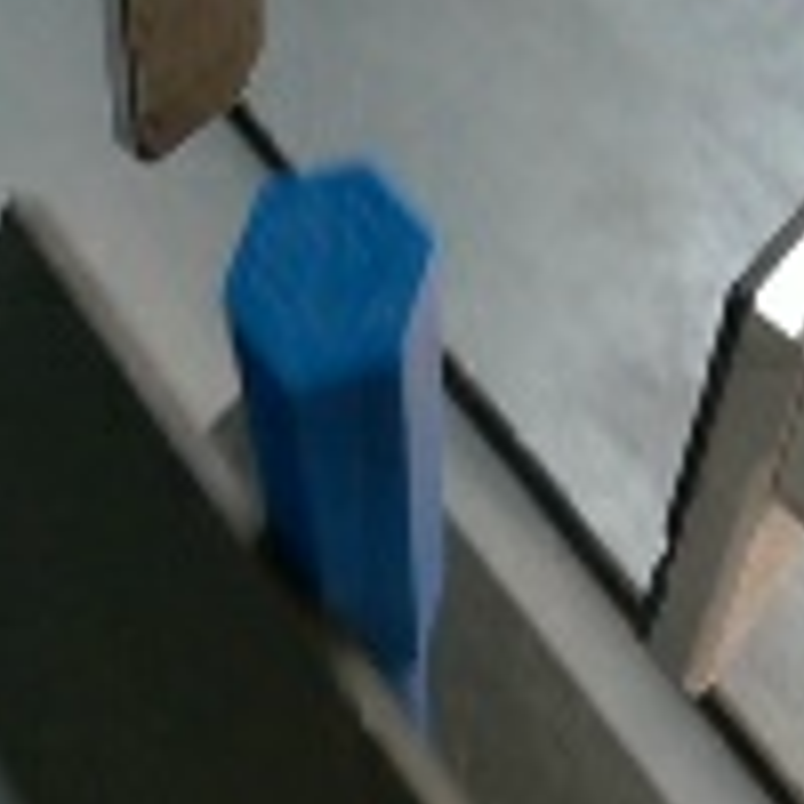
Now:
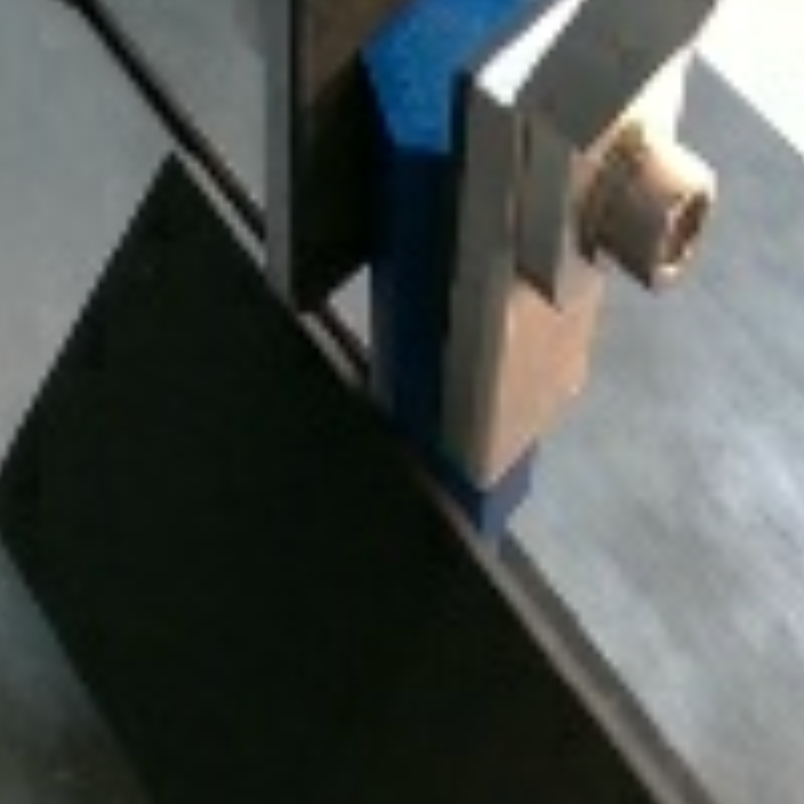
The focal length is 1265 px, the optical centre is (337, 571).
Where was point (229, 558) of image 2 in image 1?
[85, 599]
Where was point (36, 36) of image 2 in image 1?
out of view
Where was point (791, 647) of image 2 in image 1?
hidden
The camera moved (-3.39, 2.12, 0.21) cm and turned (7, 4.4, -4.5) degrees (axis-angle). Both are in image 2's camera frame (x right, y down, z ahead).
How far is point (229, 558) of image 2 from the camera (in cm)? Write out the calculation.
In image 1: (85, 599)
Lens distortion: small
With the camera's turn undone = (85, 599) rotated by (-7, -4.4, 4.5) degrees = (-28, 732)
Shift in x = -28 − 229 = -257 px
Pixels from centre = -28 − 337 = -365 px
Depth = (focal length × move right − pixels from centre × move ahead) / shift = (1265 × (-3.39) − (-365) × 0.21) / (-257) = (-4288.35 − (-76.65)) / (-257) = -4211.7 / (-257) = 16.4 cm
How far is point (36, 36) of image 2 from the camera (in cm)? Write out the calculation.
In image 1: out of view, so can't triangulate
Estimated depth ≈ 41.8 cm
